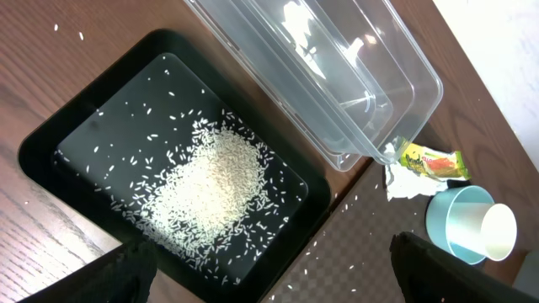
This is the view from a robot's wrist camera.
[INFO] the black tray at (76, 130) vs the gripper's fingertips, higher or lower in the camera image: higher
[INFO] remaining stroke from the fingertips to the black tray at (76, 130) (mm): 181
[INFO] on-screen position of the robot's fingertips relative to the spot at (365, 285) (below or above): above
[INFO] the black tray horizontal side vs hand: left
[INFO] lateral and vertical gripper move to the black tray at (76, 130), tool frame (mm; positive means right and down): -195, 28
